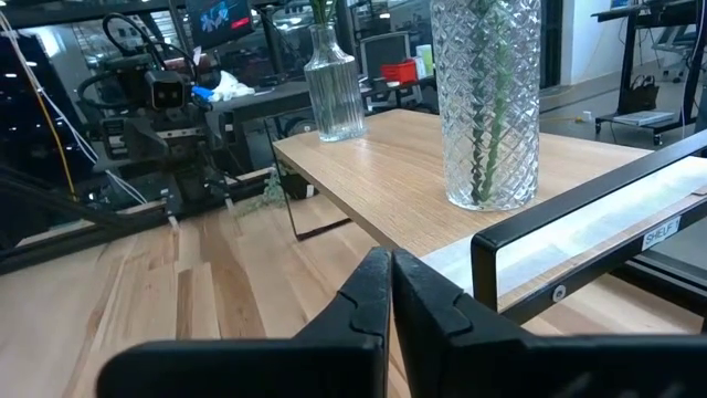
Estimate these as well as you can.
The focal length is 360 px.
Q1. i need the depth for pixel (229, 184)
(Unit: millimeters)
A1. That's 768 millimeters.

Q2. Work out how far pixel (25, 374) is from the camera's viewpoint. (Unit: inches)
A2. Maybe 14.4 inches.

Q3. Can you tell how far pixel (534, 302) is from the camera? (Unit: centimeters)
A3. I'd estimate 13.6 centimeters.

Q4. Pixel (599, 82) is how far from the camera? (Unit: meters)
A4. Somewhere near 4.565 meters.

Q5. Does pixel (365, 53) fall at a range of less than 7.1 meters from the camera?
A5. yes

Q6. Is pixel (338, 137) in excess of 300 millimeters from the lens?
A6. yes

